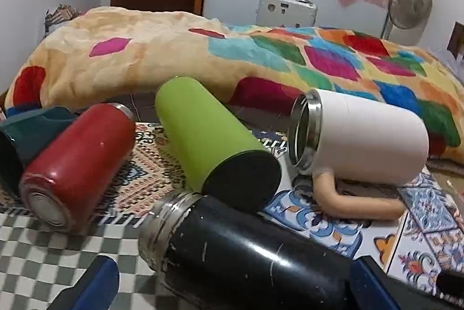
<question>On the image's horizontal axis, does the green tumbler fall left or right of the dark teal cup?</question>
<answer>right</answer>
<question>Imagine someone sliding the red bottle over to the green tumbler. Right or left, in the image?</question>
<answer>right</answer>
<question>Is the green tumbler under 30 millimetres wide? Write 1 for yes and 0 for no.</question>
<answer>0</answer>
